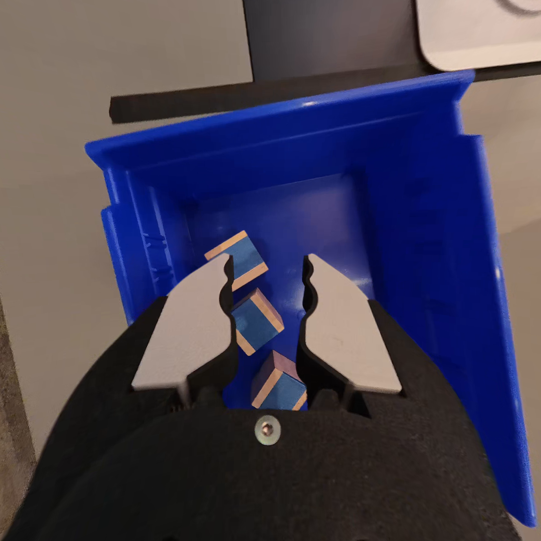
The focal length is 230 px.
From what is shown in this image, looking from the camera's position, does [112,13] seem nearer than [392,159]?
No

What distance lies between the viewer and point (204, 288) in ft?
0.320

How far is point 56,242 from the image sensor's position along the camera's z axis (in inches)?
8.54

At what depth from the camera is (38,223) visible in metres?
0.215

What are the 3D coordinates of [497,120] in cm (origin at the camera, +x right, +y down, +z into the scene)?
(22.8, -15.0, 22.7)

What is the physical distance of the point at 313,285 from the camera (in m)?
0.101

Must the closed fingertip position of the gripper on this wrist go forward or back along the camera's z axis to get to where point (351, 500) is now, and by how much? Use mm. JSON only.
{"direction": "back", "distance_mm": 104}

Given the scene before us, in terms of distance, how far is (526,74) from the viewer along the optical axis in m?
0.226

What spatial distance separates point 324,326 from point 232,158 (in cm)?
13.1

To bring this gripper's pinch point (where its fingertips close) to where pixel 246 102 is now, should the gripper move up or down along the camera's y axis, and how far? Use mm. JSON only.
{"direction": "up", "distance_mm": 153}

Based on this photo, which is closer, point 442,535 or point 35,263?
point 442,535

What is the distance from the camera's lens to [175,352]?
0.230ft

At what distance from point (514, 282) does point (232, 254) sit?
0.961 feet

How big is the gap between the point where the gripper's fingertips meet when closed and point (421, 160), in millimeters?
130

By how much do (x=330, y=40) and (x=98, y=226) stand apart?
28.4 cm

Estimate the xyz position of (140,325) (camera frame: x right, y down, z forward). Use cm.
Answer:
(-4.5, 1.9, 7.9)

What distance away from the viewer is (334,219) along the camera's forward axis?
0.742ft

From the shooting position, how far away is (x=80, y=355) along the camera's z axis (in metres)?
0.224

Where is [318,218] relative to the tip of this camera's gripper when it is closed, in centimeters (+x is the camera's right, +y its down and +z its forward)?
(4.8, -4.4, 8.1)

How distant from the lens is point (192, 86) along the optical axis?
0.703 feet

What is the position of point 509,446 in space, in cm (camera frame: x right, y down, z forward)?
(15.3, 11.3, 14.5)

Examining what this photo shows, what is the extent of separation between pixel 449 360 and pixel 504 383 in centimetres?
3.6

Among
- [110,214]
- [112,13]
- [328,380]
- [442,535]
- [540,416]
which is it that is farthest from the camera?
[540,416]

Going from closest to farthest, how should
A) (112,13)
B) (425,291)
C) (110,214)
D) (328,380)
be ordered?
(328,380)
(110,214)
(425,291)
(112,13)

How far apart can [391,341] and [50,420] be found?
32.7 centimetres

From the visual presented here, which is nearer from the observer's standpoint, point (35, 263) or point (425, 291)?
point (425, 291)

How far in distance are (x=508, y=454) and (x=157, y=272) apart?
10.17 inches
